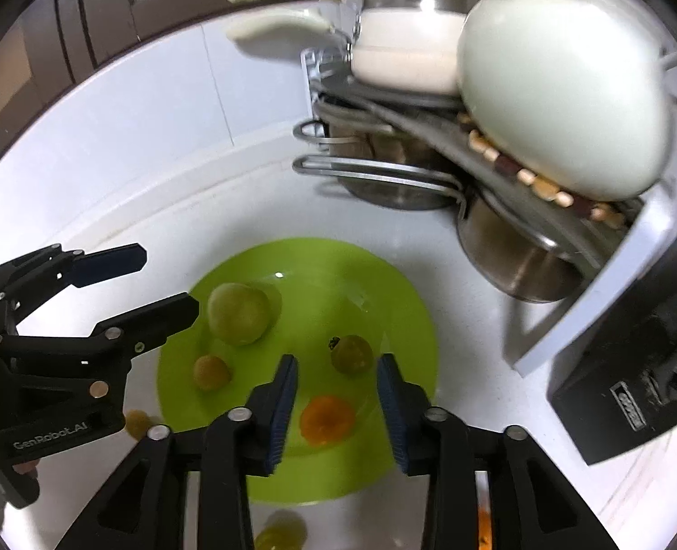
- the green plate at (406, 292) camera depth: 0.215 m.
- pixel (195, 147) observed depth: 0.340 m.
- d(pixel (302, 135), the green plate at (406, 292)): 0.177 m.
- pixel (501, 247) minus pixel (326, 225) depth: -0.098 m.
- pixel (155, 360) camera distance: 0.212 m.
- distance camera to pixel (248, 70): 0.291 m.
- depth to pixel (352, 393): 0.184 m.
